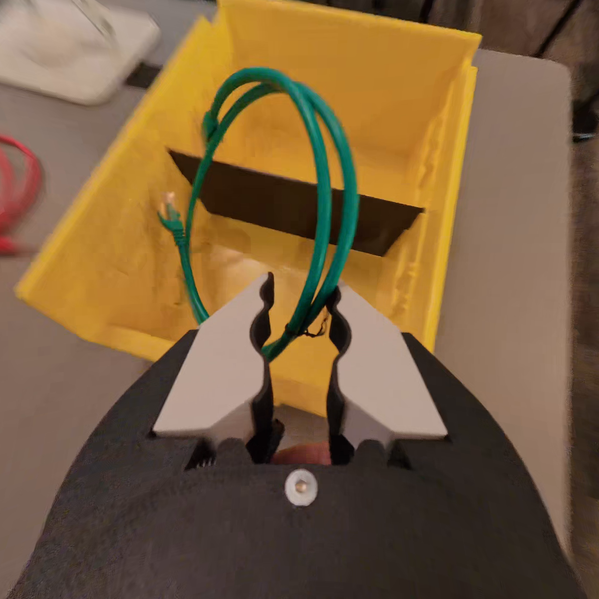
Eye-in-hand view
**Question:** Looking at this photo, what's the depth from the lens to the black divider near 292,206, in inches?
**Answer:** 8.9

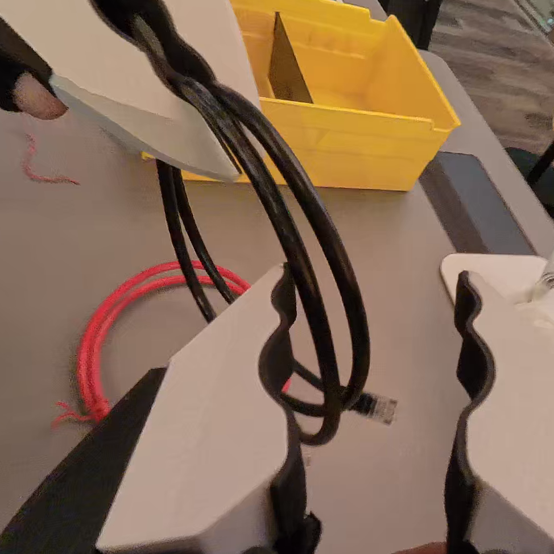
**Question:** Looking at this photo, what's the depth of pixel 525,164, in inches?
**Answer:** 73.5

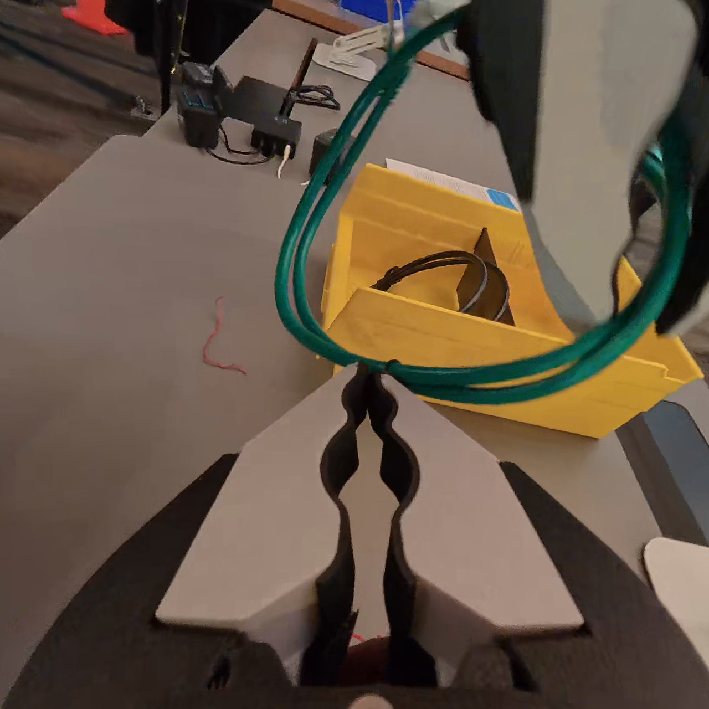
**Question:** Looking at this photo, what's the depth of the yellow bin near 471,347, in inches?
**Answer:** 13.1

